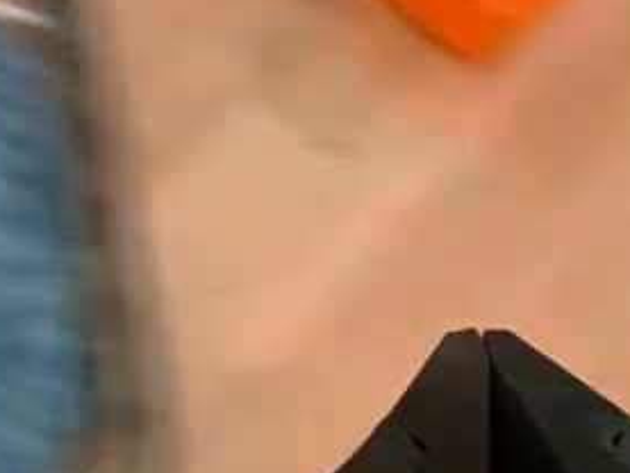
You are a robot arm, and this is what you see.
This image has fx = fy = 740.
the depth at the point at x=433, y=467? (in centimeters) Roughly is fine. Its depth is about 6cm.
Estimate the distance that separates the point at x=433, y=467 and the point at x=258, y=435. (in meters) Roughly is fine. I get 0.25m.
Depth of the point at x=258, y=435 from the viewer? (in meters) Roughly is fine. 0.31m, roughly.
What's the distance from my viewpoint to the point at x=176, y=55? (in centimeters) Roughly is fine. I'd say 38cm.
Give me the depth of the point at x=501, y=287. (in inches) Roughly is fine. 14in or so.
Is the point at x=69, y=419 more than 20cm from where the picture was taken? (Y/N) Y.
